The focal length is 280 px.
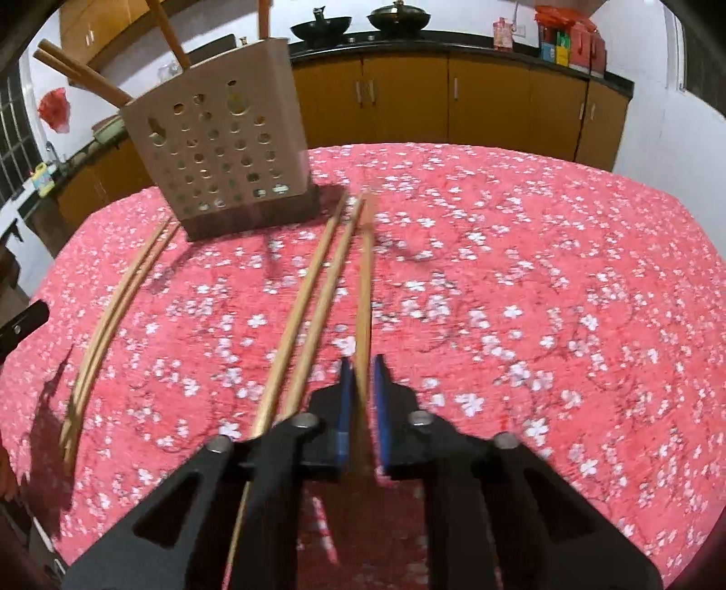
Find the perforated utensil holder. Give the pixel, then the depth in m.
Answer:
(218, 141), 0.157 m

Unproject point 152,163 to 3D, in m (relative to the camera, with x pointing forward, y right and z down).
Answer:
(0.160, -0.169, -0.106)

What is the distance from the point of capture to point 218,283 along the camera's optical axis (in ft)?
0.602

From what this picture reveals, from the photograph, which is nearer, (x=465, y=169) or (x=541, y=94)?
(x=465, y=169)

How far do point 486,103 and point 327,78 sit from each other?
0.753 m

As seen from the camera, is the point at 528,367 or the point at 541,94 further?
the point at 541,94

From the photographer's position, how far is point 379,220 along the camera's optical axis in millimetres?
209

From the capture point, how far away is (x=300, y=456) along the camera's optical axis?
0.216ft

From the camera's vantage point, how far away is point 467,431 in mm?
108

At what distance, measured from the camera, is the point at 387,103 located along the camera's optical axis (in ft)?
3.500

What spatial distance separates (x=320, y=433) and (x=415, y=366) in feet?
0.224

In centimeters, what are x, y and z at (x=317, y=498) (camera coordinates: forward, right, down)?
(9.6, -1.9, 8.7)

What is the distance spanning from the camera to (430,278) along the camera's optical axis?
0.548 feet

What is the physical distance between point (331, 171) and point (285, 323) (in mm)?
186

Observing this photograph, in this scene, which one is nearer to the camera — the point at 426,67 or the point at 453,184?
the point at 453,184

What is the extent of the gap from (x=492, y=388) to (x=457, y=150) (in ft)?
0.914

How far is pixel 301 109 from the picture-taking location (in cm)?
108.5

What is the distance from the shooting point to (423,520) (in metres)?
0.085
